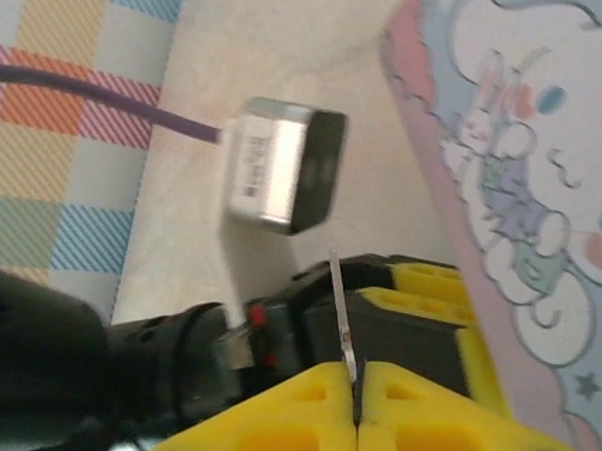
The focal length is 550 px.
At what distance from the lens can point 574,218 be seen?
123mm

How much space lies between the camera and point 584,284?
12.0 centimetres

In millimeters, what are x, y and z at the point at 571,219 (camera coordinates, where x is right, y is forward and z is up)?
(63, 124, 1)

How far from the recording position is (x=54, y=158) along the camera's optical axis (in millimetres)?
715

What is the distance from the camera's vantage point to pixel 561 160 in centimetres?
12.8

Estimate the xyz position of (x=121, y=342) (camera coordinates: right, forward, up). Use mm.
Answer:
(-67, 216, -43)

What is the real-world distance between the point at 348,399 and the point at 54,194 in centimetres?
72.3

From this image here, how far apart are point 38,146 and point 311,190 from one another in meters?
0.618

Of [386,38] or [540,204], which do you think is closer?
[540,204]

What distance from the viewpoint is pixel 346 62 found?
34.8cm

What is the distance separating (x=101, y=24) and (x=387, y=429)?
29.13 inches

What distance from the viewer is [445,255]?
0.840 feet

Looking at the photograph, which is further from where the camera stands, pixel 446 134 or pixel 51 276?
pixel 51 276

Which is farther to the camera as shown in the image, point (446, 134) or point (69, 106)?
point (69, 106)

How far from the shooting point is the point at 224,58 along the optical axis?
531mm

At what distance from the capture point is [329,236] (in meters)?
0.340

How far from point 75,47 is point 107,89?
62 mm

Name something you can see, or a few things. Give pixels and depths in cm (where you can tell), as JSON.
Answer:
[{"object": "key", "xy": [345, 326]}, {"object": "white cartoon dog", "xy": [566, 200], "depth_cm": 12.5}]
